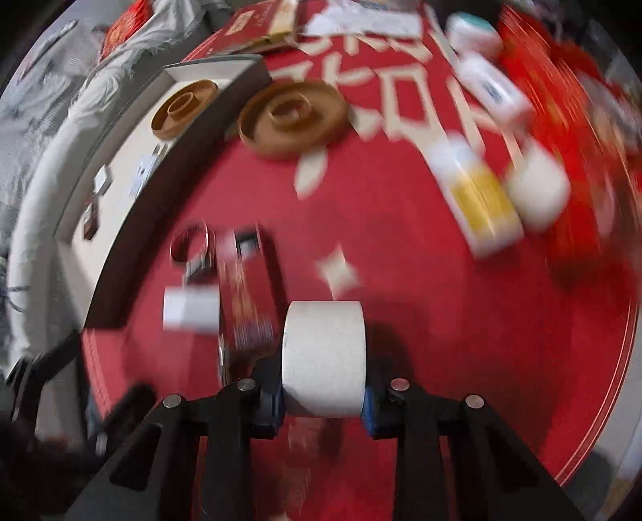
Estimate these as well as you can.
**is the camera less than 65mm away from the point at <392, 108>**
no

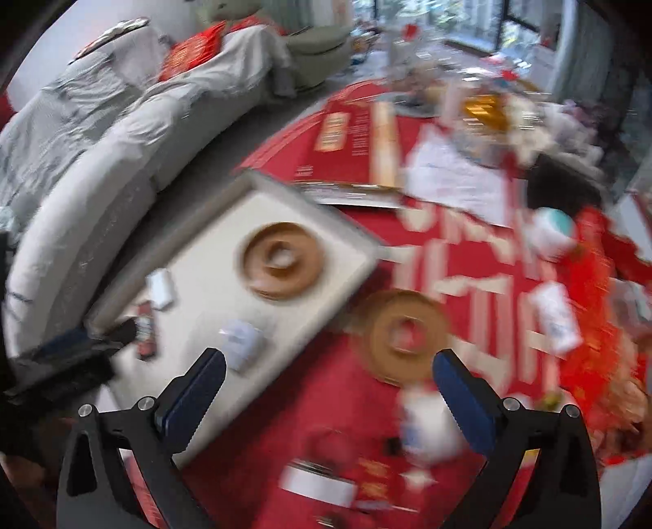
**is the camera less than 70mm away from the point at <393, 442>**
no

